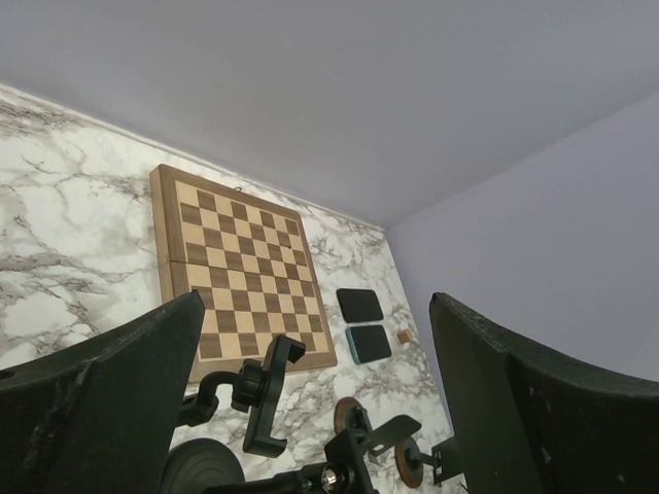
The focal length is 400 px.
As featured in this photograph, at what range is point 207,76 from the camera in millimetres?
503

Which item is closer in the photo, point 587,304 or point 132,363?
point 132,363

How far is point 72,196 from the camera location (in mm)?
439

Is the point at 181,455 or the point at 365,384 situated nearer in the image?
the point at 181,455

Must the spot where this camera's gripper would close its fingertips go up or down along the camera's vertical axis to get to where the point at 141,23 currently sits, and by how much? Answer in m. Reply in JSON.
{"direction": "up", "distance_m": 0.258}

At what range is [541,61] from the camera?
0.652m

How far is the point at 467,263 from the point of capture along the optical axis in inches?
40.09

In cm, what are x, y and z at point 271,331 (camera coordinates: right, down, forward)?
(-8.5, 11.2, 56.6)

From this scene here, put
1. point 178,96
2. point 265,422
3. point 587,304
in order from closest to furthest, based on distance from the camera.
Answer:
point 265,422 → point 178,96 → point 587,304

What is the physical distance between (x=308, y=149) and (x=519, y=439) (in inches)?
26.22

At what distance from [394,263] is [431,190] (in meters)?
0.233

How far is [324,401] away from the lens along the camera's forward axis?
0.632 metres

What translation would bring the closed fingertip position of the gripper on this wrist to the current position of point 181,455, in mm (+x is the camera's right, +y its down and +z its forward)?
(-145, 186, 254)

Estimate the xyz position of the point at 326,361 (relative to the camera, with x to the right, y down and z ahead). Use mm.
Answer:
(-8, 174, 639)

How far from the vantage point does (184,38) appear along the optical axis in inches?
17.61

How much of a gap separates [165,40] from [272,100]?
0.165m

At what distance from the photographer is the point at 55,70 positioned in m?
0.439

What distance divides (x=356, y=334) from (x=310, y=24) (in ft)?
1.732

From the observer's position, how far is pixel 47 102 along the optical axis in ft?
1.519

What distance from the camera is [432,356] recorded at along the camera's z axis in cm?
102.1

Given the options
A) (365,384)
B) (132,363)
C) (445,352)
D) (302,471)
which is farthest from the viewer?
(365,384)

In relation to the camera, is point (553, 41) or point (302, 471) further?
point (553, 41)

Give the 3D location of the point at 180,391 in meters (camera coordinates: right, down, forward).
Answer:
(-0.048, 0.045, 0.128)

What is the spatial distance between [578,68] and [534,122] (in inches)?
5.66

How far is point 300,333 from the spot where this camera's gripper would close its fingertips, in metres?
0.479

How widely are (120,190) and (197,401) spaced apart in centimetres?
32.0

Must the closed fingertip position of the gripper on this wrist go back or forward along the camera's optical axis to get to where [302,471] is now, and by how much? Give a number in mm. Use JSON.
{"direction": "forward", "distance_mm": 175}
